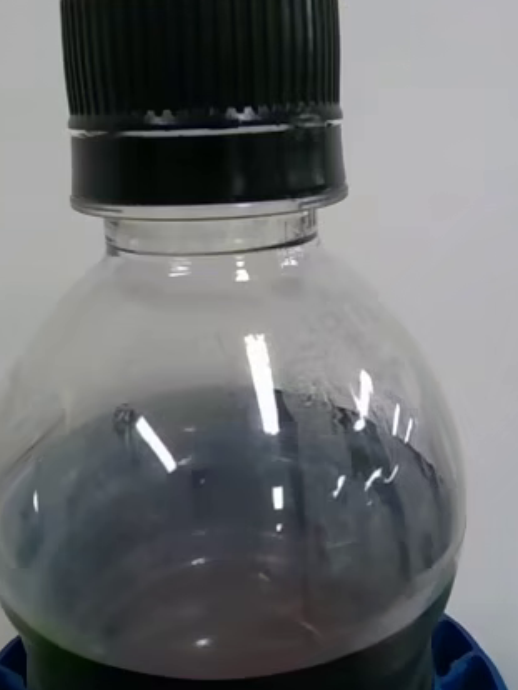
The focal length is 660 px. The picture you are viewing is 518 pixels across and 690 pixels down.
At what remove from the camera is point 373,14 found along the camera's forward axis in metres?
0.27

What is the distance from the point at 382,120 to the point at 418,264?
0.06 meters

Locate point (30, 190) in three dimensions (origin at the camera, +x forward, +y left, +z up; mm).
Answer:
(243, 83, 56)

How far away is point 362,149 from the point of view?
0.28m

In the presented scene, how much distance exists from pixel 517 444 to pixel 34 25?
0.917 ft

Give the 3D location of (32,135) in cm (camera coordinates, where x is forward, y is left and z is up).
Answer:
(24.0, 8.1, 7.4)

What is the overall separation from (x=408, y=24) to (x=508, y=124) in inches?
2.37

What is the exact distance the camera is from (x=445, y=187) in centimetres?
28.6

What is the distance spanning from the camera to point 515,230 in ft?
0.99

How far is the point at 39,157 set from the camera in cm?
24.2

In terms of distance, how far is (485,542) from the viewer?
1.112 feet

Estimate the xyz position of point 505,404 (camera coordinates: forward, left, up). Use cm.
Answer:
(32.1, -12.0, -2.9)

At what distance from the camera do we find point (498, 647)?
36.2 cm

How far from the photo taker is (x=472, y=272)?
298mm

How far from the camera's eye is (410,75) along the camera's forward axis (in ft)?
0.90
